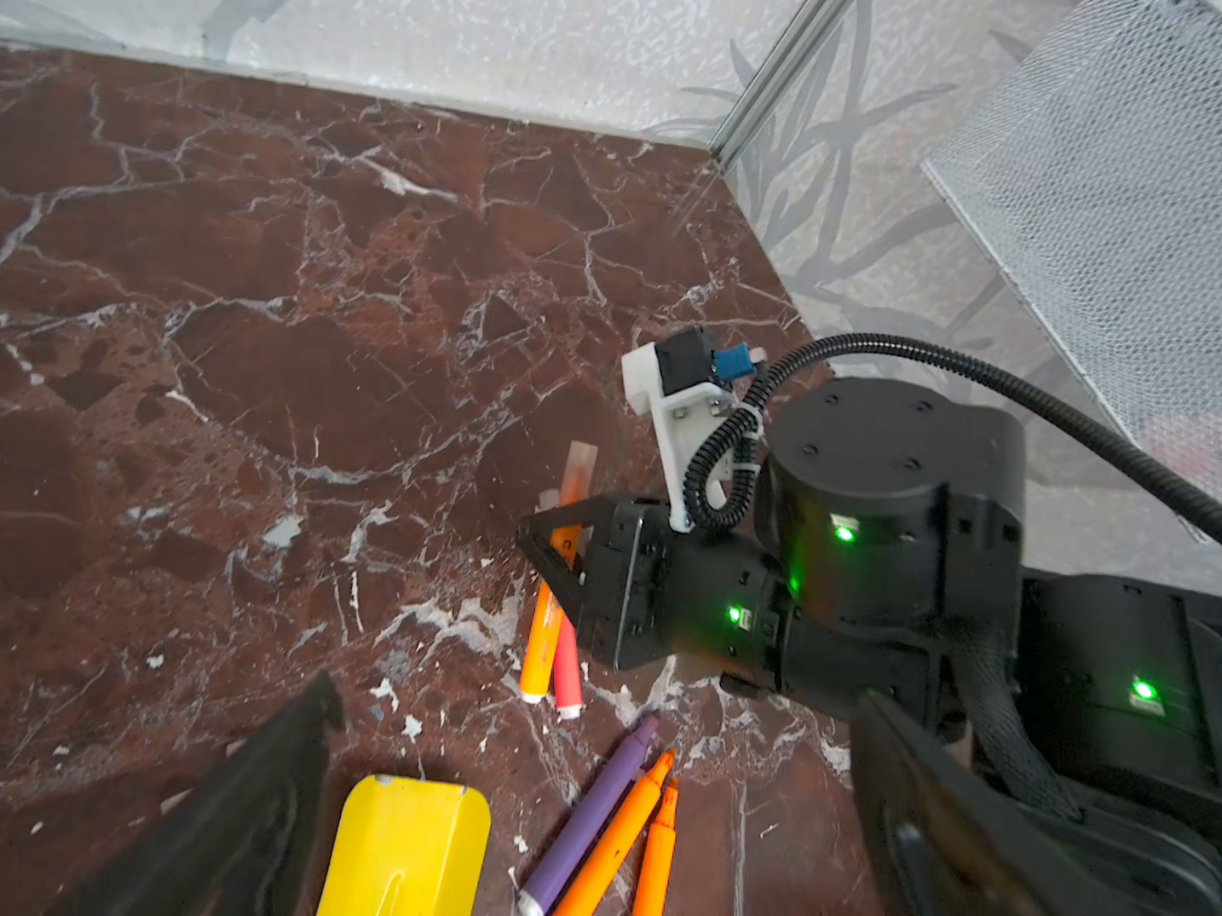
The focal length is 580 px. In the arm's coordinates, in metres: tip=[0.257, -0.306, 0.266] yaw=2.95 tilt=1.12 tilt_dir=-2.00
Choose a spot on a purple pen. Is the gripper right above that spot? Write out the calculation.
Purple pen: at (570, 846)
Spot straight below the gripper: (359, 792)
Error right in the picture: about 0.115 m
Error up in the picture: about -0.021 m
Picture right, in the arm's axes = (cos(yaw), sin(yaw)) = (cos(2.95), sin(2.95)) = (-0.982, 0.190)
Picture up, in the arm's axes = (-sin(yaw), cos(yaw)) = (-0.190, -0.982)
Move = error right * picture right + error up * picture up = 0.115 * (-0.982, 0.190) + (-0.021) * (-0.190, -0.982) = (-0.109, 0.042) m
New position = tip + move = (0.257, -0.306) + (-0.109, 0.042) = (0.148, -0.264) m
Length of the move = sqrt((-0.109)^2 + 0.042^2) = 0.117 m
Lined up (within 0.02 m)? 0.117 >= 0.02, so no
